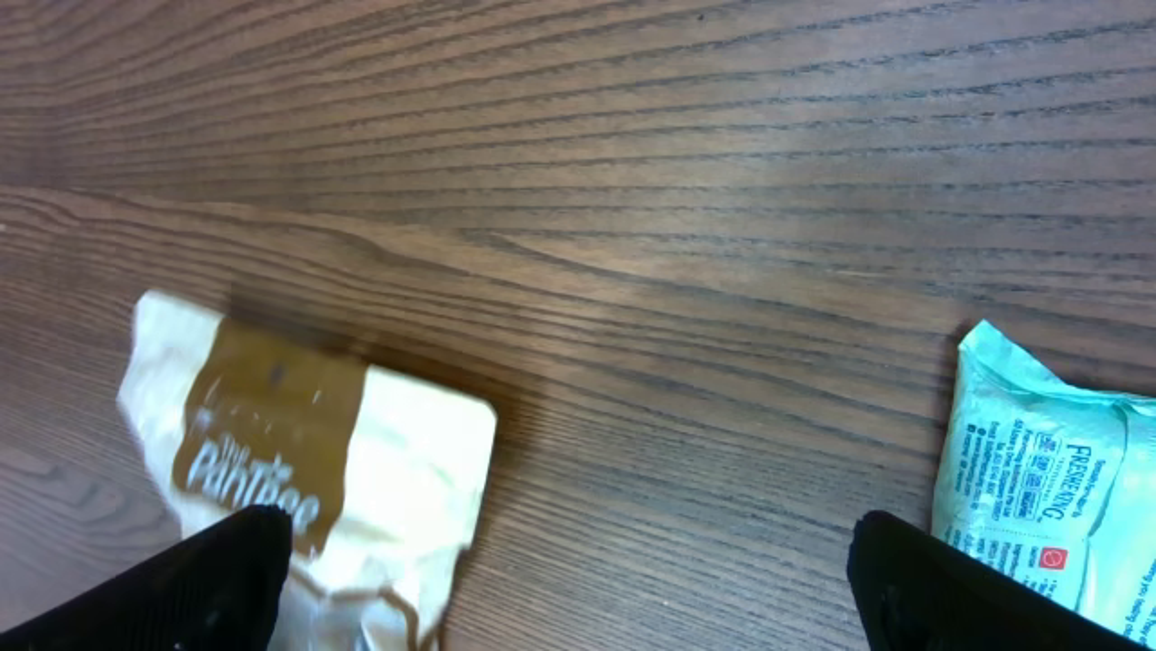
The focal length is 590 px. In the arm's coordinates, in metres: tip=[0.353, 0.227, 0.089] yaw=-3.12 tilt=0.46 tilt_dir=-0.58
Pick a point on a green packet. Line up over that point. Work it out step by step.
Green packet: pixel (1044, 485)
Where the gripper would land: (690, 385)
Gap right in the picture ≈ 0.084 m
Gap up in the picture ≈ -0.007 m
Picture right, in the arm's axes = (cos(yaw), sin(yaw)) = (cos(-3.12), sin(-3.12)) = (-1.000, -0.022)
Picture up, in the arm's axes = (-sin(yaw), cos(yaw)) = (0.022, -1.000)
Move = gap right × picture right + gap up × picture up = 0.084 × (-1.000, -0.022) + (-0.007) × (0.022, -1.000) = (-0.084, 0.005) m
New position = tip + move = (0.353, 0.227) + (-0.084, 0.005) = (0.269, 0.232) m
Length of the move = √((-0.084)² + 0.005²) = 0.084 m
Lined up already (within 0.02 m)? 0.084 ≥ 0.02, so no
